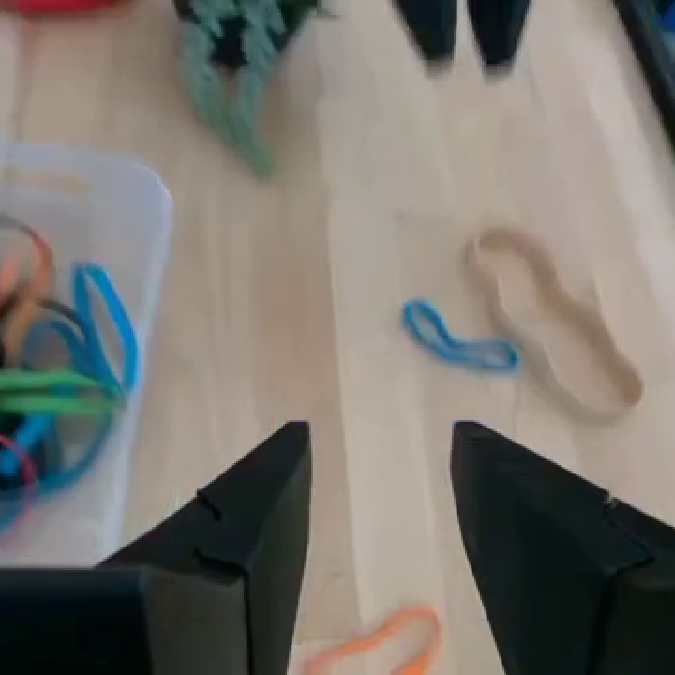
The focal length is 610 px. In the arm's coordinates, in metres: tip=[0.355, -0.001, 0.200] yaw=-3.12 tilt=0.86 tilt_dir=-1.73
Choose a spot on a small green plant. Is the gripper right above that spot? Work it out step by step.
Small green plant: pixel (231, 113)
Spot straight below the gripper: (254, 579)
Gap right in the image ≈ -0.032 m
Gap up in the image ≈ 0.280 m
Image right, in the arm's axes = (cos(yaw), sin(yaw)) = (cos(-3.12), sin(-3.12)) = (-1.000, -0.022)
Image up, in the arm's axes = (-sin(yaw), cos(yaw)) = (0.022, -1.000)
Move = gap right × image right + gap up × image up = -0.032 × (-1.000, -0.022) + 0.280 × (0.022, -1.000) = (0.038, -0.279) m
New position = tip + move = (0.355, -0.001) + (0.038, -0.279) = (0.393, -0.280) m
Distance to move = √(0.038² + (-0.279)²) = 0.282 m
Lined up (within 0.02 m)? 0.282 ≥ 0.02, so no
